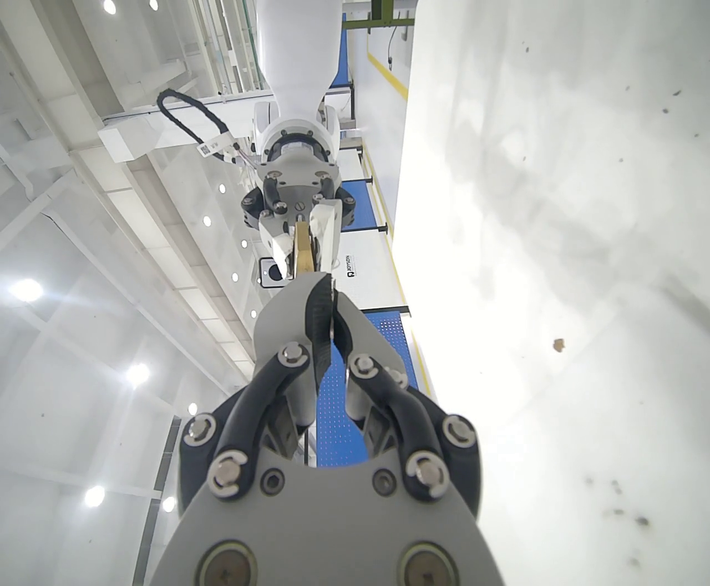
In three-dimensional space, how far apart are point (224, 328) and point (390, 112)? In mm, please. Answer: About 4269 mm, straight-line.
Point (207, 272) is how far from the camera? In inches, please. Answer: Point (207, 272) sits about 177.1 in away.
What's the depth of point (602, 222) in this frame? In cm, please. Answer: Its depth is about 17.2 cm.
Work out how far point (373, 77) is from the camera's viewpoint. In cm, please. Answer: Roughly 362.1 cm from the viewpoint.
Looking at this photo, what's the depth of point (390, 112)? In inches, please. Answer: Looks like 121.0 in.
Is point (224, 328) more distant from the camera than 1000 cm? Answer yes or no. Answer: No.
